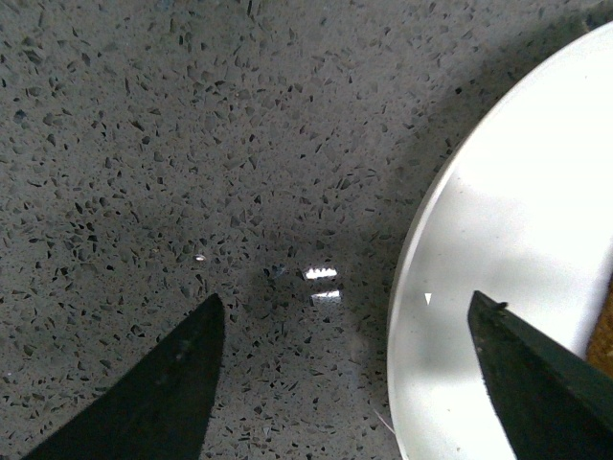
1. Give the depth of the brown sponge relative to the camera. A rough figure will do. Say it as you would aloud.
thirteen centimetres
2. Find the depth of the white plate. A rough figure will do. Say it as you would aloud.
twelve centimetres
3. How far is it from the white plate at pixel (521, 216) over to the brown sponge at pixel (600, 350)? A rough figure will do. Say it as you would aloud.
six centimetres
